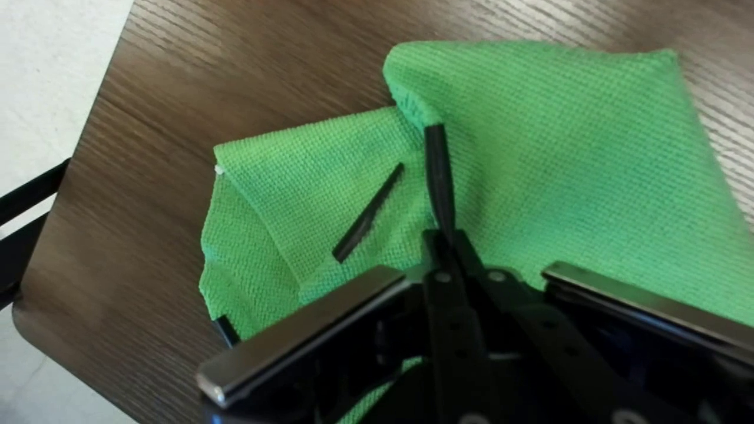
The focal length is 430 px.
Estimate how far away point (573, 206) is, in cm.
17.3
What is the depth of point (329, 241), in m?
0.20
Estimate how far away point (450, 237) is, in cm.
14.9
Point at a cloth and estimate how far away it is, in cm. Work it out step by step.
Pixel: (592, 190)
Edge pixels: (213, 193), (723, 179)
Size in the image = √((723 - 213)² + (193 - 179)²) = 510 px
Actual size ≈ 21.6 cm
Depth = focal length × actual size / size in the image = 430 × 21.6 / 510 = 18.2 cm
